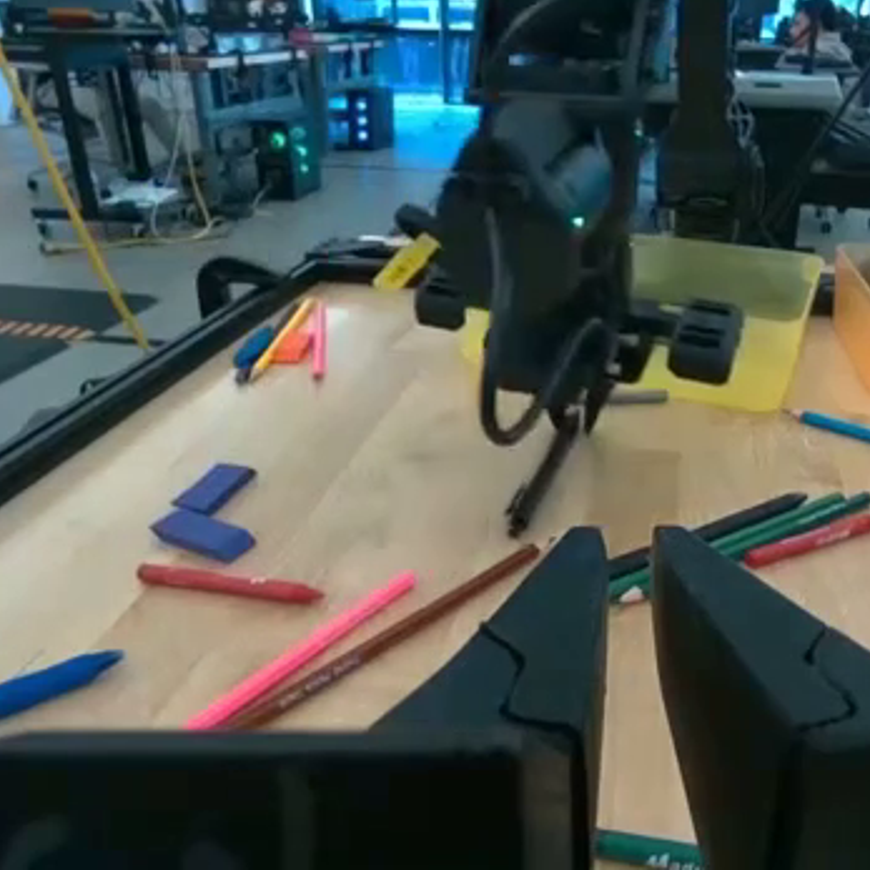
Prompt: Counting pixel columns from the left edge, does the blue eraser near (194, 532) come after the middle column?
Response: no

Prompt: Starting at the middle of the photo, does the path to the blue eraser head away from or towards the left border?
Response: towards

